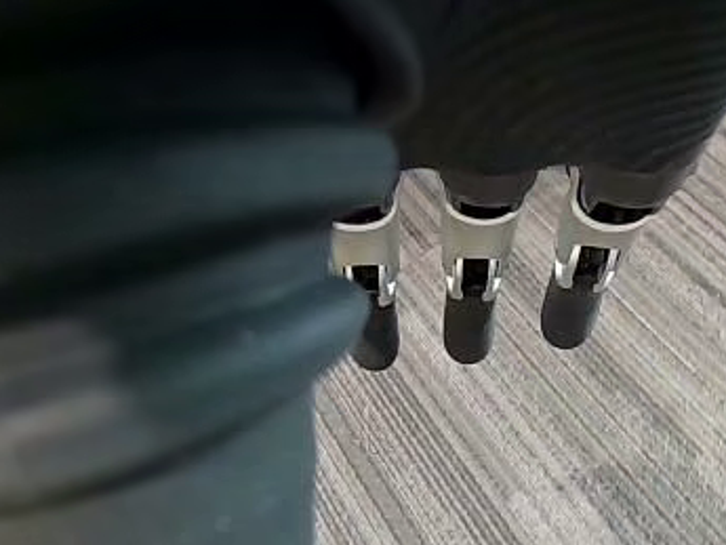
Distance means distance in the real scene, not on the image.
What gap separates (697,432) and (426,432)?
26.6 centimetres

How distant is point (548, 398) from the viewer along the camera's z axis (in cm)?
61.8

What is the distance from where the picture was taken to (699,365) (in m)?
0.58

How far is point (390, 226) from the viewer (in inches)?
5.46

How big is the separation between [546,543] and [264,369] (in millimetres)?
573

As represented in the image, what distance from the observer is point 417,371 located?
692mm

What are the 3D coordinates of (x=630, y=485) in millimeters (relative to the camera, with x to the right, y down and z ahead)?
(245, 194, 545)

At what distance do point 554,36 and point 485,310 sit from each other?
0.11m

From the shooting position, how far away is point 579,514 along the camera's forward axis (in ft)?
1.80

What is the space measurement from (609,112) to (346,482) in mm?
634

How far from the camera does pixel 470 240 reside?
0.480ft

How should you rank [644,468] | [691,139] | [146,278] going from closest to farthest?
1. [146,278]
2. [691,139]
3. [644,468]

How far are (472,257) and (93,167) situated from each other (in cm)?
11.5

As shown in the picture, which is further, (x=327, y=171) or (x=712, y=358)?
(x=712, y=358)

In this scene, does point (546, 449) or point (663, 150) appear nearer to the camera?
point (663, 150)

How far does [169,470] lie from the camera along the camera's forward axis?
5.4cm

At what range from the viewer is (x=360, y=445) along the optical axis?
0.67 meters

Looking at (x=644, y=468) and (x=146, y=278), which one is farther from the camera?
(x=644, y=468)

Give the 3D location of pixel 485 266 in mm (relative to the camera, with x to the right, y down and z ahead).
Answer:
(30, -1, 156)

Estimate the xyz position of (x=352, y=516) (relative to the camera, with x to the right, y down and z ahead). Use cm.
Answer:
(-1.4, 25.2, 63.5)

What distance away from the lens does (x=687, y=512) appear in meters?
0.52

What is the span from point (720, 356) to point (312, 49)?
2.069 feet

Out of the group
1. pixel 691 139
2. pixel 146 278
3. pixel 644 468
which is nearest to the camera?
pixel 146 278
